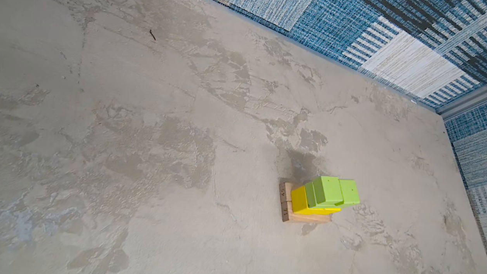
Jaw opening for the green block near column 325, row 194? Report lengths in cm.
about 4.1 cm
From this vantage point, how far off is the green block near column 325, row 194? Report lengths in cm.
about 31.0 cm
